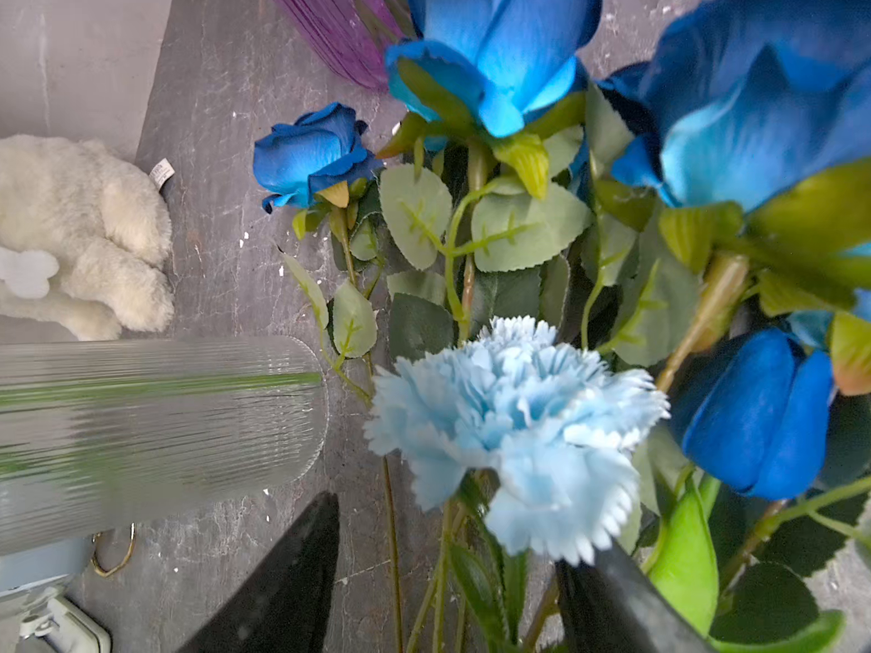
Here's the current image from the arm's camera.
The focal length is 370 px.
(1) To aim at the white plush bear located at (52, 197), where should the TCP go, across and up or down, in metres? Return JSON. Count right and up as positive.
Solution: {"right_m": -0.291, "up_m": 0.029}
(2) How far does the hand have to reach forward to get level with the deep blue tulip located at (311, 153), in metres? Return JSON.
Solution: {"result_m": 0.144}
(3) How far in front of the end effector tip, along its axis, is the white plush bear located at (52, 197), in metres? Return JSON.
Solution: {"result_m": 0.220}
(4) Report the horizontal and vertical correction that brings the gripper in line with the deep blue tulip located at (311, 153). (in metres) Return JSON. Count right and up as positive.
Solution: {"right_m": -0.068, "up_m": 0.066}
